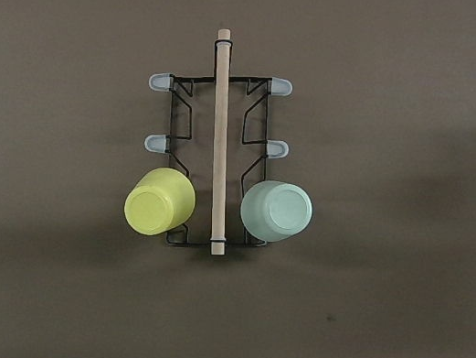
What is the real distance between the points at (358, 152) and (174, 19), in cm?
31.6
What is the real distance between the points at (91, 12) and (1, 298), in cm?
41.2
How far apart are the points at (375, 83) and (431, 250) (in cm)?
24.0
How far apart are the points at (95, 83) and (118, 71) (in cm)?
3.6
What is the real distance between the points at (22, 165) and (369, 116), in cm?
48.3
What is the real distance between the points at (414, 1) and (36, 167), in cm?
57.7
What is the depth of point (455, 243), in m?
0.84
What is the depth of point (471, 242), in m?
0.84
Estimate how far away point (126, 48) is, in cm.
87.9
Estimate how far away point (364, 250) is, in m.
0.84
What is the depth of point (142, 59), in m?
0.88
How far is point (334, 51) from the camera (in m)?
0.88
